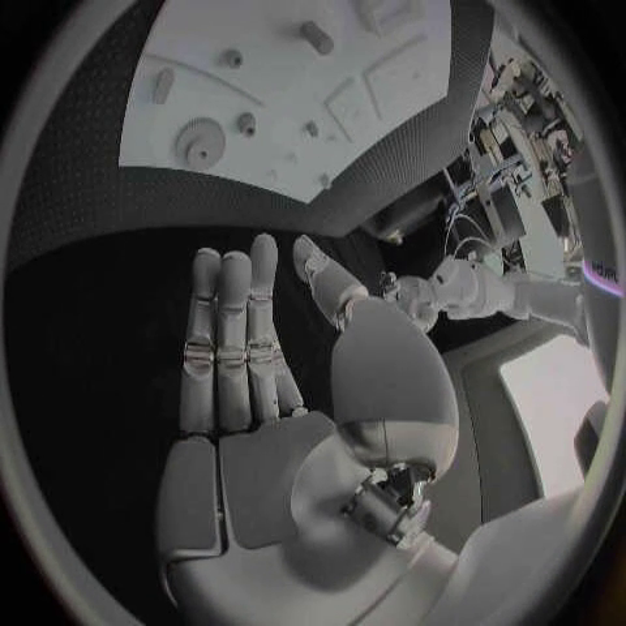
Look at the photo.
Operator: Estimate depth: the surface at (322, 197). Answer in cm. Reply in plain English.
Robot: The scene depth at the surface at (322, 197) is 42.9 centimeters.
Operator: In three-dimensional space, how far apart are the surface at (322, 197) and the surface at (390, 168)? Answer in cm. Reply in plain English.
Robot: The surface at (322, 197) and the surface at (390, 168) are 22.1 centimeters apart.
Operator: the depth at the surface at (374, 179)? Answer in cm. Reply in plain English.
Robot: By my estimate, the surface at (374, 179) is 44.5 centimeters from the camera.
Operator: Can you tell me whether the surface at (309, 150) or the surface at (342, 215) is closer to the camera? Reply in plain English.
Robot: When the surface at (309, 150) and the surface at (342, 215) are compared by distance to the camera, the closer is the surface at (309, 150).
